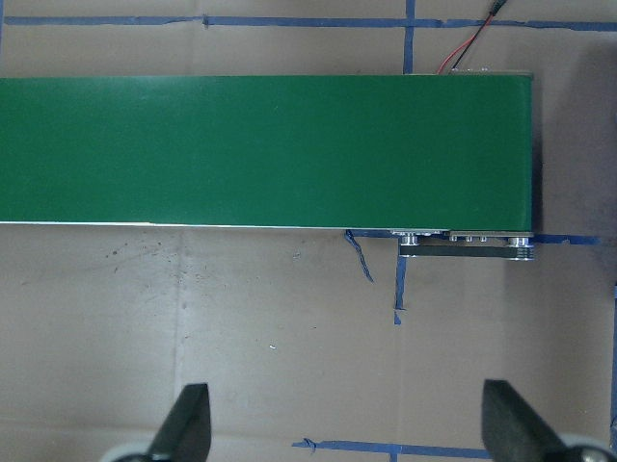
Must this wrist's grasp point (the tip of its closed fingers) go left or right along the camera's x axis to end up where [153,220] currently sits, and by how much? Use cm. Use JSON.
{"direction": "left", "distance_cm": 16.6}

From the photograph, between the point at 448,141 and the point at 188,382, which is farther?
the point at 188,382

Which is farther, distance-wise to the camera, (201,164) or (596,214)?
(596,214)

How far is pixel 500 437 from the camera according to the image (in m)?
0.131

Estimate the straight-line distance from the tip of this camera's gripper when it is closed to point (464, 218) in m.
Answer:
0.306

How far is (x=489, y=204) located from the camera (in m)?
0.426

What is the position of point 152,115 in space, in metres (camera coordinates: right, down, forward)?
(-0.157, -0.115, 0.447)

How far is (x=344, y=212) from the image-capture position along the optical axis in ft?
1.420

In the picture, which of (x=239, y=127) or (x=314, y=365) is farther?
(x=314, y=365)

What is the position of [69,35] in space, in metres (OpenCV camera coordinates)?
(-0.285, -0.233, 0.529)

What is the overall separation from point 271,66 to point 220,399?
15.16 inches

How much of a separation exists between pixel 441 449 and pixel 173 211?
38.5 centimetres

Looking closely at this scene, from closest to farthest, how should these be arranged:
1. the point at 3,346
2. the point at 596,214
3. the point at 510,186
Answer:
the point at 510,186, the point at 596,214, the point at 3,346

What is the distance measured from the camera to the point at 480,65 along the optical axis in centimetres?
50.0

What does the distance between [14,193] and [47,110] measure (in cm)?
9.1

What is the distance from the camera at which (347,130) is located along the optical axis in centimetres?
43.6

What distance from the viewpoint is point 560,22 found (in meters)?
0.496

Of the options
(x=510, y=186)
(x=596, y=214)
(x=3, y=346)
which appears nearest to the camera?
(x=510, y=186)

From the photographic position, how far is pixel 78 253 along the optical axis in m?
0.523

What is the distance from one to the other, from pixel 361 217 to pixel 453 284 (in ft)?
0.480

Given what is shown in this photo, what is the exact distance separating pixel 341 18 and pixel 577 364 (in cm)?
46.5

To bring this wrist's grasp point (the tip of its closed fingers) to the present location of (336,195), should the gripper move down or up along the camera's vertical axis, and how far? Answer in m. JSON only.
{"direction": "up", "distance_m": 0.092}

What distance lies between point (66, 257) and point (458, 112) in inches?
18.15

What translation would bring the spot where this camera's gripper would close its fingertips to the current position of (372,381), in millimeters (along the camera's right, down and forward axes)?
(57, 110, 339)

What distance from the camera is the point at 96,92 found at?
1.480 ft

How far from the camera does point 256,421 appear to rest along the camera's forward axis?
0.506 m

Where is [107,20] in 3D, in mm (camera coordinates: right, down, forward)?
(-239, -249, 527)
